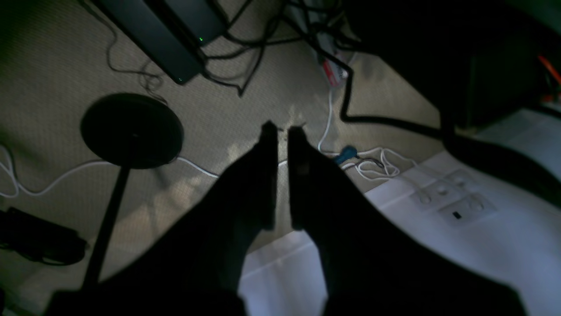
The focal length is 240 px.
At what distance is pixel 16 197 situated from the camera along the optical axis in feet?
2.025

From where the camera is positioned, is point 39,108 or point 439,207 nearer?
point 39,108

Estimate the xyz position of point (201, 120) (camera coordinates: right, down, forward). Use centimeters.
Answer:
(-21.1, -9.9, 59.8)

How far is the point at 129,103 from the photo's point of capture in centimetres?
51.0

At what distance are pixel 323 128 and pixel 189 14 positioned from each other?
438 millimetres

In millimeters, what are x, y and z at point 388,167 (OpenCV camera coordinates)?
(385, 27, 891)

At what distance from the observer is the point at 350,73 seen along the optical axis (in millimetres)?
607

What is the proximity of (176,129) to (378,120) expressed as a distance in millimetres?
577

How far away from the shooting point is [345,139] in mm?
763

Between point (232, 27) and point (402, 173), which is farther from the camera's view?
point (402, 173)

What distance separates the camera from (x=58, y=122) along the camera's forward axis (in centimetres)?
51.2

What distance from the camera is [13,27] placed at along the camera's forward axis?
0.392m

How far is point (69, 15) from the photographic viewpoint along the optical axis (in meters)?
0.396

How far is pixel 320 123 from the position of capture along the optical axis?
697mm

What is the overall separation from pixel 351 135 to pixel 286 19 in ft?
1.307

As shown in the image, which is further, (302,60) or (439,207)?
(439,207)

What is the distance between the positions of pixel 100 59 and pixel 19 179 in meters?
0.419

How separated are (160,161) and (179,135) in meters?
0.102

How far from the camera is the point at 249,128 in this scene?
25.54 inches

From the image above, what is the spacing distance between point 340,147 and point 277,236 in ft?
1.394

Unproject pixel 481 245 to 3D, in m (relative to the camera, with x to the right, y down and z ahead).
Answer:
(0.569, 0.245, 0.683)
